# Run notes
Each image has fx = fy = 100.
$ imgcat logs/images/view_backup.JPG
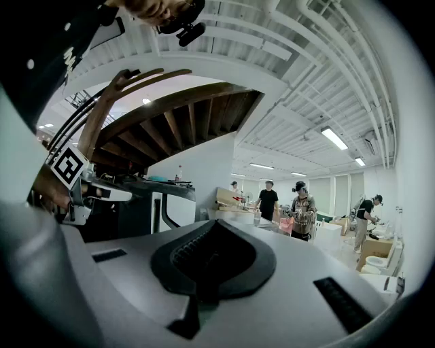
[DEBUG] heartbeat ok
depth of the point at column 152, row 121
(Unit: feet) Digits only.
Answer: 3.7
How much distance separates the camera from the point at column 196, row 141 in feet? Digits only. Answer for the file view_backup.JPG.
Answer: 7.0
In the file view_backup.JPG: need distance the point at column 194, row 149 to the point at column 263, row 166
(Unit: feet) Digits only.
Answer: 11.1
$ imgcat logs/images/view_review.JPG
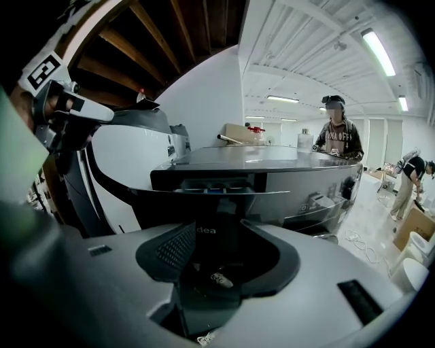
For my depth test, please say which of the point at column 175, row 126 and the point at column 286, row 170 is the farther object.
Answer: point at column 175, row 126
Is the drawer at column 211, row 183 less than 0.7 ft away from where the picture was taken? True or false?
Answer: True
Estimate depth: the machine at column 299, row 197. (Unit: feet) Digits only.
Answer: 0.5
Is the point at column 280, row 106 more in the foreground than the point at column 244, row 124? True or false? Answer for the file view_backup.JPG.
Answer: True
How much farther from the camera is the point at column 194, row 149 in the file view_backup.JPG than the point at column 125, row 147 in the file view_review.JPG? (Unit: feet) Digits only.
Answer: 6.0
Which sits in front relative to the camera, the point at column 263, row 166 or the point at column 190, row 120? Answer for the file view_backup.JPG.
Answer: point at column 190, row 120
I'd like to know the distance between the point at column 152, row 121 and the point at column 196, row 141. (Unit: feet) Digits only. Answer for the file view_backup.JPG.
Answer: 3.6
